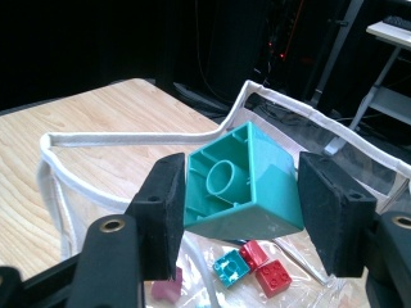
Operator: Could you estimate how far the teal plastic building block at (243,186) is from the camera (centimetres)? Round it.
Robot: 10
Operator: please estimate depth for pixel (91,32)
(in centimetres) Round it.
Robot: 138
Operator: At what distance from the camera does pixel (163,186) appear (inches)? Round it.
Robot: 3
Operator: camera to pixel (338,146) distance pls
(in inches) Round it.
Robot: 11
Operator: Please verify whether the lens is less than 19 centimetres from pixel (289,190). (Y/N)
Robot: Y
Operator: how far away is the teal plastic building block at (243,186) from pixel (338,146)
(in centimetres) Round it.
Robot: 22
